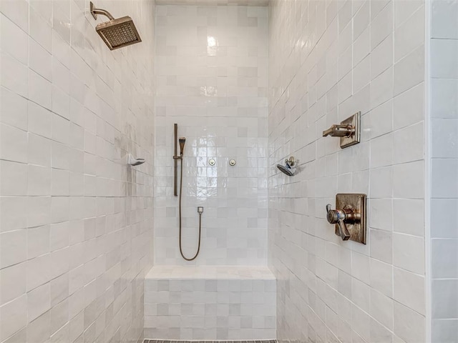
Question: length the shower bench seat please
Report lengths in feet.
Answer: ~3.2 feet

Question: What's the depth to the shower hose in feet?
Answer: ~13.1 feet

Question: Looking at this photo, what's the depth of the shower bench seat in feet?
Answer: ~12.0 feet

